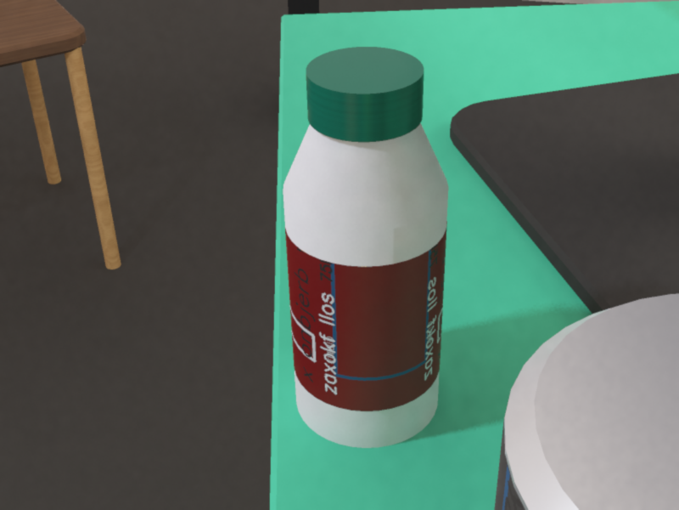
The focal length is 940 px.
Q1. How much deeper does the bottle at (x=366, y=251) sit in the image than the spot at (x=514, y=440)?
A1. approximately 4 in

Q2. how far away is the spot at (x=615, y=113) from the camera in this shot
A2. approximately 17 in

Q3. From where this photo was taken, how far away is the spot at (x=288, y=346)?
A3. approximately 13 in

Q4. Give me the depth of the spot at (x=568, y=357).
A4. approximately 6 in

